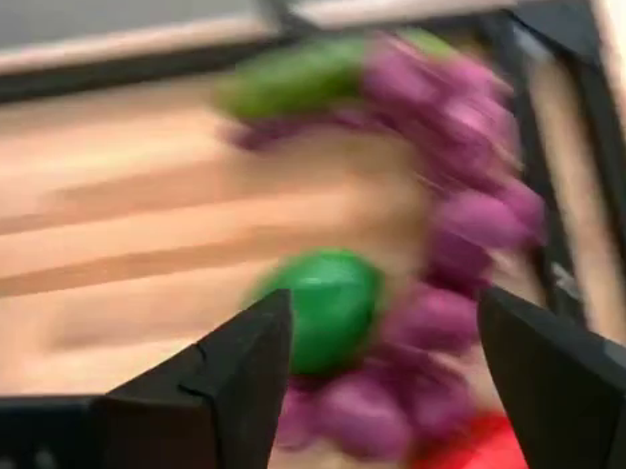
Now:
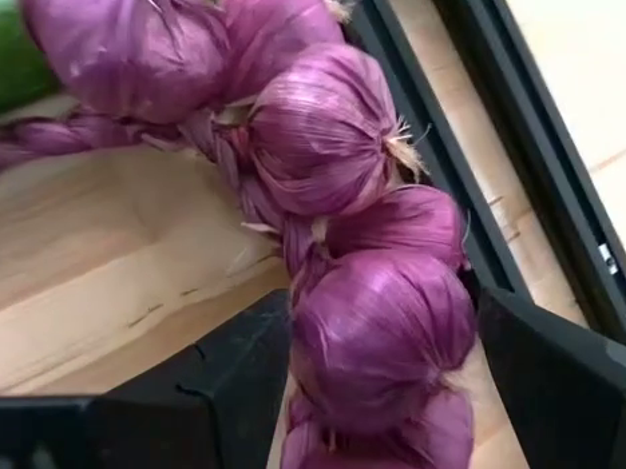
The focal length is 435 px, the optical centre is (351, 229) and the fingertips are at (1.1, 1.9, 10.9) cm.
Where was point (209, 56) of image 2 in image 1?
[427, 95]
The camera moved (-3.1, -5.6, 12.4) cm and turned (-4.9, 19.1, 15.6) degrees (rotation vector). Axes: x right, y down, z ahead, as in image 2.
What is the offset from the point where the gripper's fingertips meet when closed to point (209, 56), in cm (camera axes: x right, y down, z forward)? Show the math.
In image 1: (427, 95)
Lens distortion: too large to triangulate
Depth ≈ 12.3 cm
Right of the camera = (x - centre x) × depth / focal length = (209 - 351) × 12.3 / 435 = -4.0 cm
Down from the camera = (y - centre y) × depth / focal length = (56 - 229) × 12.3 / 435 = -4.9 cm
Offset = (right, down, depth) - fingertips = (-4.0, -4.9, 12.3) - (1.1, 1.9, 10.9) = (-5.1, -6.8, 1.4) cm
If I closed now, would that point be between the fingertips? no
